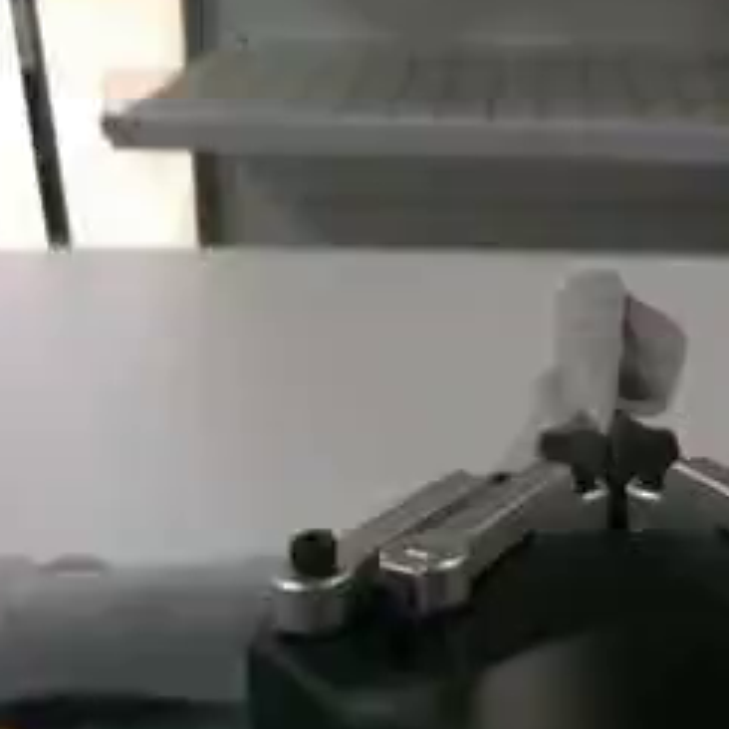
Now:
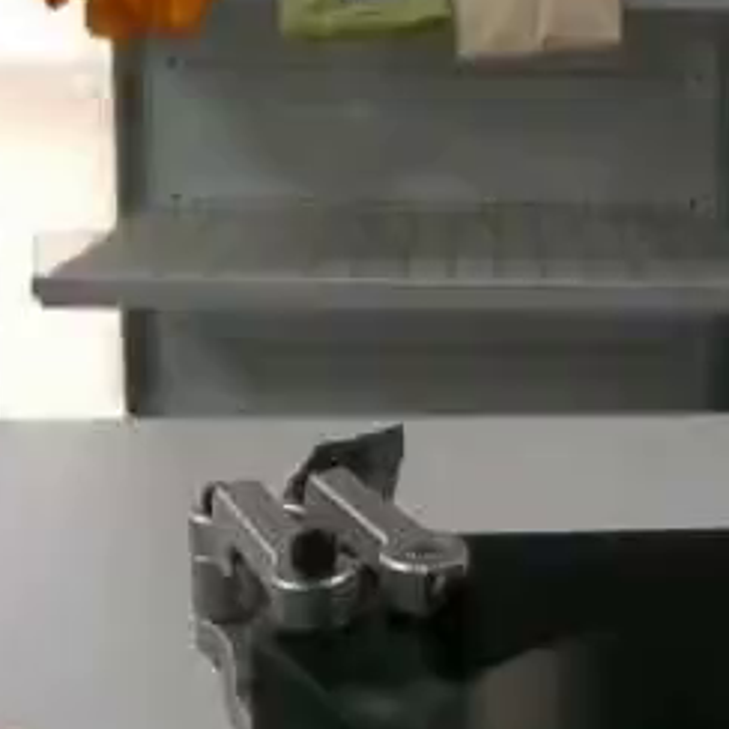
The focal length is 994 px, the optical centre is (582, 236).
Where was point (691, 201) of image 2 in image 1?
out of view
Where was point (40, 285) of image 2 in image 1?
[110, 123]
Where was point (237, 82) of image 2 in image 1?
out of view
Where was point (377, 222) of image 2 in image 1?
[458, 63]
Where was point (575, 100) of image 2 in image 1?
out of view
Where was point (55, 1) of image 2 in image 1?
out of view
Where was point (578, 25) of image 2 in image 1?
out of view
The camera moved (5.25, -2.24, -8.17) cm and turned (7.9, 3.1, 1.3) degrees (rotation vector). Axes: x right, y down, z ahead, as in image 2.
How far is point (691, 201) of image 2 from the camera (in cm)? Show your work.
Match in image 1: out of view, so can't triangulate
Estimated depth ~ 157.2 cm
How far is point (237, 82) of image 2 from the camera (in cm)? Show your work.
Match in image 1: out of view, so can't triangulate
Estimated depth ~ 147.6 cm
